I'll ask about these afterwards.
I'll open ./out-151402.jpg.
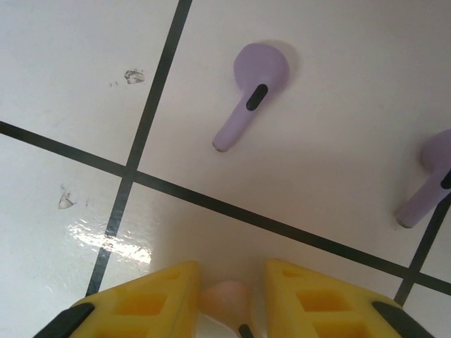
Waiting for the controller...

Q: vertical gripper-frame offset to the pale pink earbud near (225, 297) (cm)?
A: down by 0.5
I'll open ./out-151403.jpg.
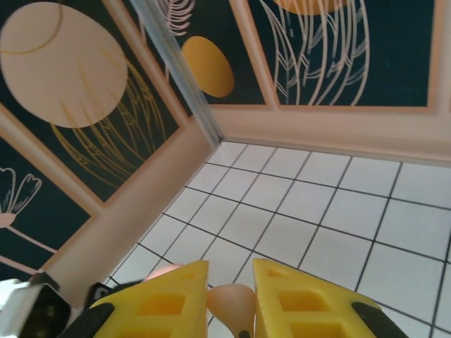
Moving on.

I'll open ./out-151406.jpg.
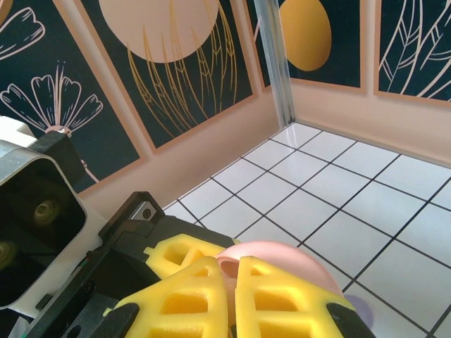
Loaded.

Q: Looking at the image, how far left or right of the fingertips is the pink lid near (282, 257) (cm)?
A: right by 1.7
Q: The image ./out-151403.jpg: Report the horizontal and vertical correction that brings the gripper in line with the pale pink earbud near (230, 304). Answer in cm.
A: left by 0.0, down by 0.7
